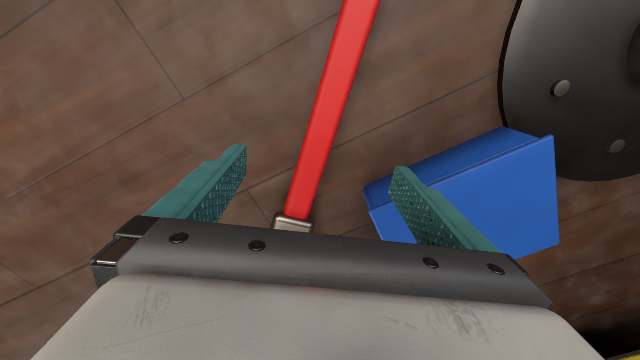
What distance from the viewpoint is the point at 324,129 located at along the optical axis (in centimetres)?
26.5

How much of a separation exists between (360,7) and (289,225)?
9.52 inches

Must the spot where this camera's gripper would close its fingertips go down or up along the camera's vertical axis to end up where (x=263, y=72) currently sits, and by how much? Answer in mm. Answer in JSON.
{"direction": "up", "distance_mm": 104}

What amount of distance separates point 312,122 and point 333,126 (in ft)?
0.08

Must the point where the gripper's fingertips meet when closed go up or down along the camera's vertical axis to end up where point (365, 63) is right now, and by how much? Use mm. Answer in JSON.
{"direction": "up", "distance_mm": 113}

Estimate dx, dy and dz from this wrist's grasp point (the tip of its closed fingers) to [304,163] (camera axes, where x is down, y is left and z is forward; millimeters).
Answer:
(-12, 19, 95)

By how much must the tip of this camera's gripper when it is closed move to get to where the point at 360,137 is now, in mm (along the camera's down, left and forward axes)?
(-42, -46, 98)

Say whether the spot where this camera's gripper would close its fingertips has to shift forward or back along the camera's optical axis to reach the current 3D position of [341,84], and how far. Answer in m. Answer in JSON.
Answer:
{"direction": "forward", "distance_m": 0.061}

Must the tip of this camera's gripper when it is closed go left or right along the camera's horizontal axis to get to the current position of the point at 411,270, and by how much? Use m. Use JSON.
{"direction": "right", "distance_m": 0.025}

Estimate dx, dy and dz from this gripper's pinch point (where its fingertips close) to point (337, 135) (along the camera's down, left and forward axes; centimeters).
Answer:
(-4.4, -2.0, 9.7)

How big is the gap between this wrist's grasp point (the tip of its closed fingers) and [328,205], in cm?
14.2

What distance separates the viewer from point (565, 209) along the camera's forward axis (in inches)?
13.20

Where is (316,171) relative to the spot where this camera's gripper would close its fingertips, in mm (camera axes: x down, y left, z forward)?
(-3, 5, 99)

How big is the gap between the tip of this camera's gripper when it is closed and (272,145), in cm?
11.9

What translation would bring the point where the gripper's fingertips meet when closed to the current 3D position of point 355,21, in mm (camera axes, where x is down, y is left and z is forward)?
(-138, -32, 38)

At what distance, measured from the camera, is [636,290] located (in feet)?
1.34

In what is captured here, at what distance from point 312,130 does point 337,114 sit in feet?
0.10

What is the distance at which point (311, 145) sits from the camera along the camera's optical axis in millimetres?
272

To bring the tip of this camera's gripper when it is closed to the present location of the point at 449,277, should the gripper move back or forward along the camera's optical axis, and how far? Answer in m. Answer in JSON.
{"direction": "back", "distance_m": 0.118}

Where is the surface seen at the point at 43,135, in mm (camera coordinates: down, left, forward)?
(-50, 308, 272)
